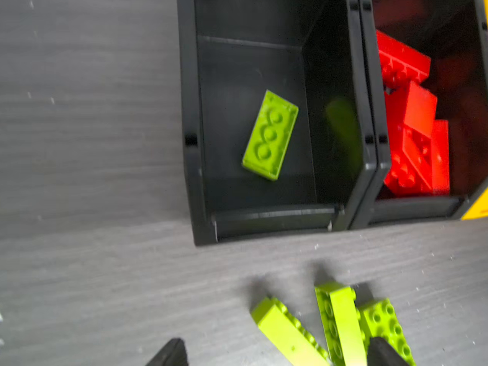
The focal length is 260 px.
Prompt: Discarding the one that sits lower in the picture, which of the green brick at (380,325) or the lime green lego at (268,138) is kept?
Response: the lime green lego

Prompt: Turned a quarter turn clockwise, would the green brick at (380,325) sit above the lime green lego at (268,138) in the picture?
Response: no

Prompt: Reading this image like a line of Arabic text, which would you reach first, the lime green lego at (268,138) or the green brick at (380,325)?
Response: the green brick

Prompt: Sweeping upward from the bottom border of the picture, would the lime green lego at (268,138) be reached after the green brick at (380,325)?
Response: yes

